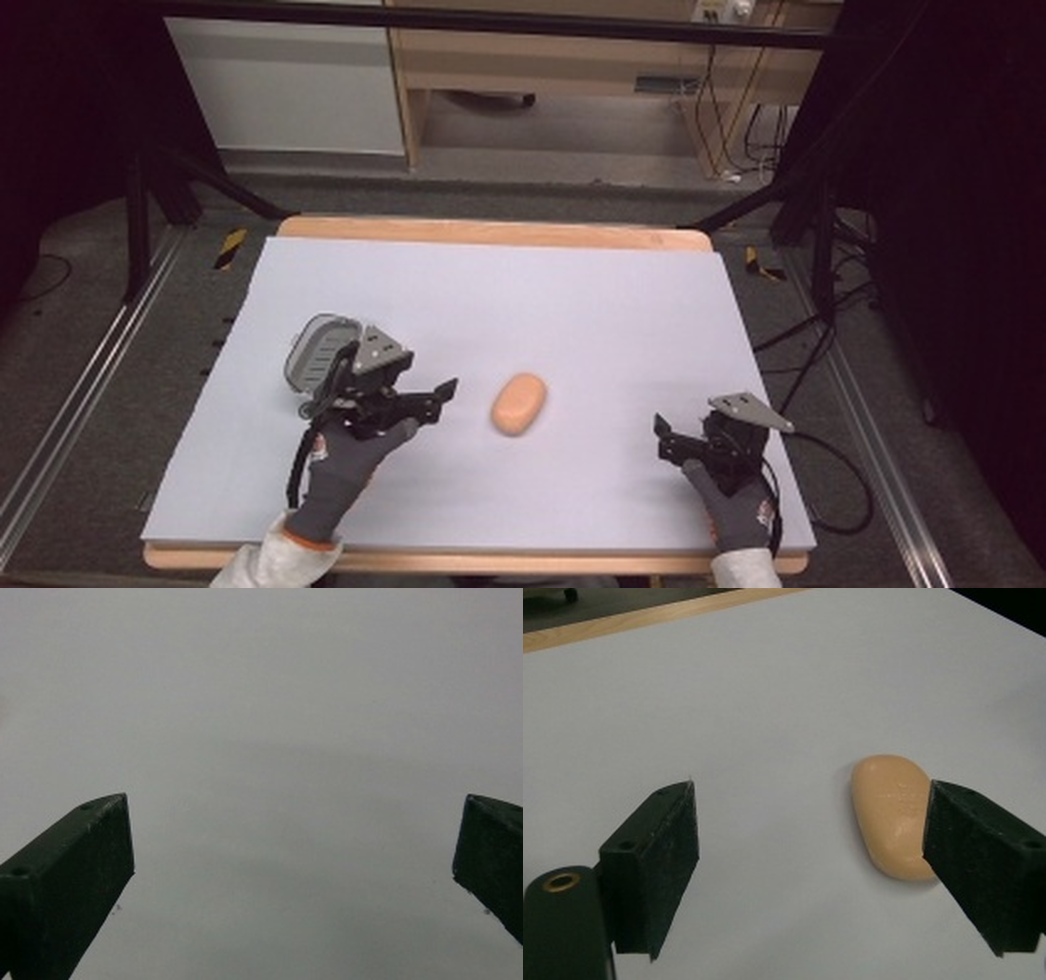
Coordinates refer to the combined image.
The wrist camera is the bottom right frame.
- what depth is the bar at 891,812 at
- Around 215 mm
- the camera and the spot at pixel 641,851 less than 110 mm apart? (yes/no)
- Yes
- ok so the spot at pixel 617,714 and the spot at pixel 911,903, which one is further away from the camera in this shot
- The spot at pixel 617,714
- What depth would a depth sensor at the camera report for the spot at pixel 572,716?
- Around 275 mm
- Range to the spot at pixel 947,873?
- Around 91 mm
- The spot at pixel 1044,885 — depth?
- Around 68 mm
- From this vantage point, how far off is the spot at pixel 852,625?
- Around 408 mm
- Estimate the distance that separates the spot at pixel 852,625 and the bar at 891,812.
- Around 278 mm
